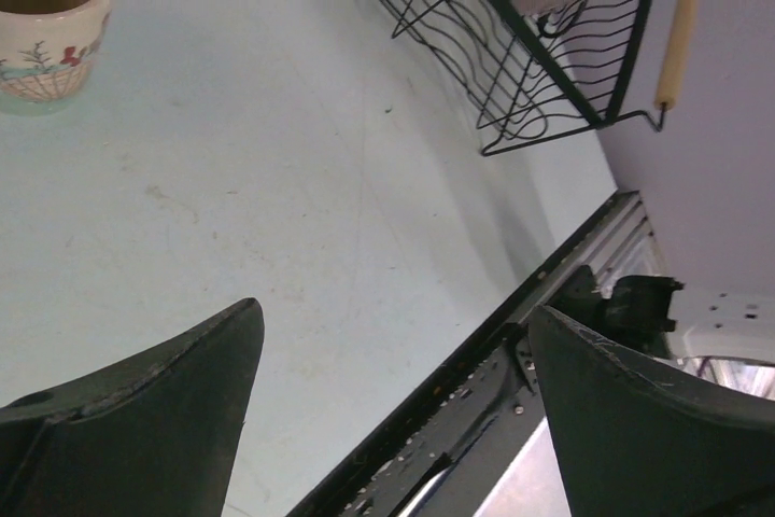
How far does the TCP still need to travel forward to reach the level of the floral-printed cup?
12.7 centimetres

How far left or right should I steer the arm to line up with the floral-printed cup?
17.5 centimetres to the left

